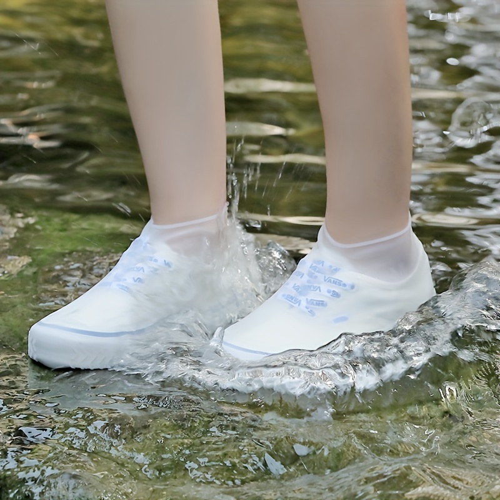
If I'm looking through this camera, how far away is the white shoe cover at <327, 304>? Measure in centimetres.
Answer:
Roughly 111.0 centimetres.
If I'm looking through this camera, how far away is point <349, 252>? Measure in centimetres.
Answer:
Roughly 112.1 centimetres.
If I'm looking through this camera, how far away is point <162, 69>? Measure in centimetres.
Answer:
Roughly 113.0 centimetres.
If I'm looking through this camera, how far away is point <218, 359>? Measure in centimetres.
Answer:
Roughly 108.4 centimetres.
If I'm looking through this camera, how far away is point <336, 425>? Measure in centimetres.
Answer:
Roughly 98.2 centimetres.
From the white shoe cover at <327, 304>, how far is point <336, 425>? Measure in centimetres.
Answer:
That's roughly 16.2 centimetres.
